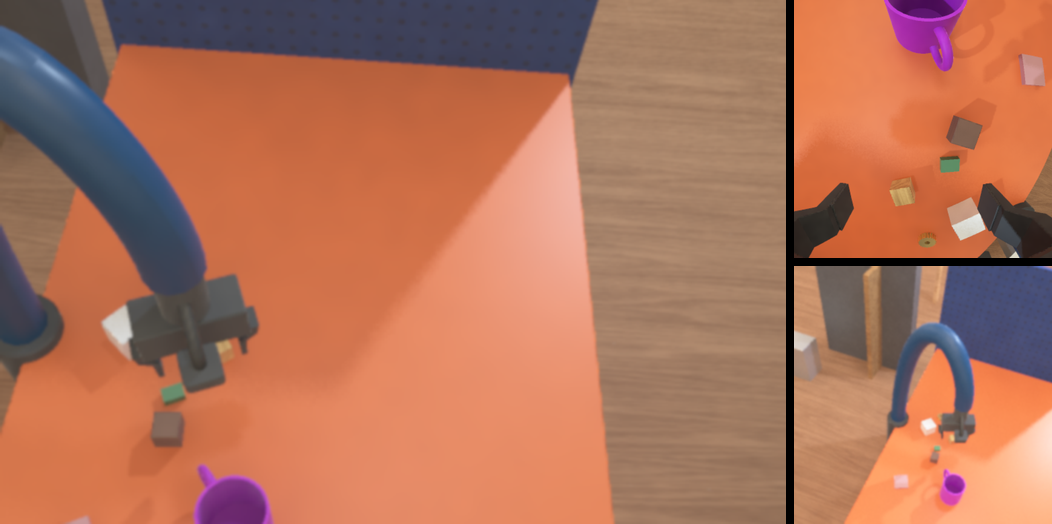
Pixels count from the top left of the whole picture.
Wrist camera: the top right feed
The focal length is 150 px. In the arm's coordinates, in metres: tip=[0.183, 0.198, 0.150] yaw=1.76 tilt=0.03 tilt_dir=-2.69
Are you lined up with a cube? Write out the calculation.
Cube: at (963, 132)
Going straight down, the gripper lands at: (916, 146)
Error right in the picture ≈ 0.055 m
Error up in the picture ≈ 0.025 m
Picture right, in the arm's axes = (cos(yaw), sin(yaw)) = (cos(1.76), sin(1.76)) = (-0.188, 0.982)
Picture up, in the arm's axes = (-sin(yaw), cos(yaw)) = (-0.982, -0.188)
Move = error right × picture right + error up × picture up = 0.055 × (-0.188, 0.982) + 0.025 × (-0.982, -0.188) = (-0.035, 0.049) m
Goal = tip + move = (0.183, 0.198) + (-0.035, 0.049) = (0.148, 0.247) m
Length of the move = √((-0.035)² + 0.049²) = 0.060 m
Lined up (within 0.02 m)? 0.060 ≥ 0.02, so no
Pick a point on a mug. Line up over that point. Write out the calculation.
Mug: at (924, 29)
Going straight down, the gripper lands at: (916, 146)
Error right in the picture ≈ 0.007 m
Error up in the picture ≈ 0.124 m
Picture right, in the arm's axes = (cos(yaw), sin(yaw)) = (cos(1.76), sin(1.76)) = (-0.188, 0.982)
Picture up, in the arm's axes = (-sin(yaw), cos(yaw)) = (-0.982, -0.188)
Move = error right × picture right + error up × picture up = 0.007 × (-0.188, 0.982) + 0.124 × (-0.982, -0.188) = (-0.123, -0.016) m
Goal = tip + move = (0.183, 0.198) + (-0.123, -0.016) = (0.060, 0.182) m
Length of the move = √((-0.123)² + (-0.016)²) = 0.124 m
Already lined up (within 0.02 m)? 0.124 ≥ 0.02, so no
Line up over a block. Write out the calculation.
Block: at (949, 164)
Going straight down, the gripper lands at: (916, 146)
Error right in the picture ≈ 0.044 m
Error up in the picture ≈ -0.022 m
Picture right, in the arm's axes = (cos(yaw), sin(yaw)) = (cos(1.76), sin(1.76)) = (-0.188, 0.982)
Picture up, in the arm's axes = (-sin(yaw), cos(yaw)) = (-0.982, -0.188)
Move = error right × picture right + error up × picture up = 0.044 × (-0.188, 0.982) + (-0.022) × (-0.982, -0.188) = (0.013, 0.047) m
Goal = tip + move = (0.183, 0.198) + (0.013, 0.047) = (0.196, 0.245) m
Length of the move = √(0.013² + 0.047²) = 0.049 m
Already lined up (within 0.02 m)? 0.049 ≥ 0.02, so no
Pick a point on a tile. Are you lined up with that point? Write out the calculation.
Tile: at (1031, 70)
Going straight down, the gripper lands at: (916, 146)
Error right in the picture ≈ 0.176 m
Error up in the picture ≈ 0.115 m
Picture right, in the arm's axes = (cos(yaw), sin(yaw)) = (cos(1.76), sin(1.76)) = (-0.188, 0.982)
Picture up, in the arm's axes = (-sin(yaw), cos(yaw)) = (-0.982, -0.188)
Move = error right × picture right + error up × picture up = 0.176 × (-0.188, 0.982) + 0.115 × (-0.982, -0.188) = (-0.146, 0.151) m
Goal = tip + move = (0.183, 0.198) + (-0.146, 0.151) = (0.037, 0.349) m
Length of the move = √((-0.146)² + 0.151²) = 0.210 m
Lined up (within 0.02 m)? 0.210 ≥ 0.02, so no
